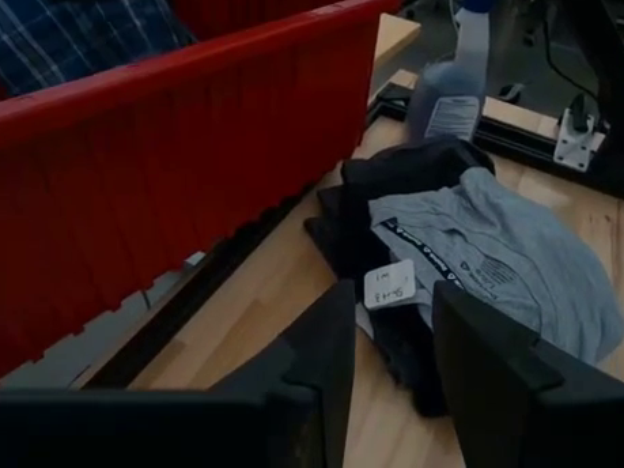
**Question:** If this photo were flipped vertically, which side would the bin at (90,177) be on, right or left?
a. left
b. right
**Answer:** a

**Question:** Which side of the image, left or right, is nearer to the bin at (90,177)?
a. left
b. right
**Answer:** a

**Question:** Would the plaid cloth at (30,33) appear on the right or left if this photo were shown unmirrored?
a. left
b. right
**Answer:** a

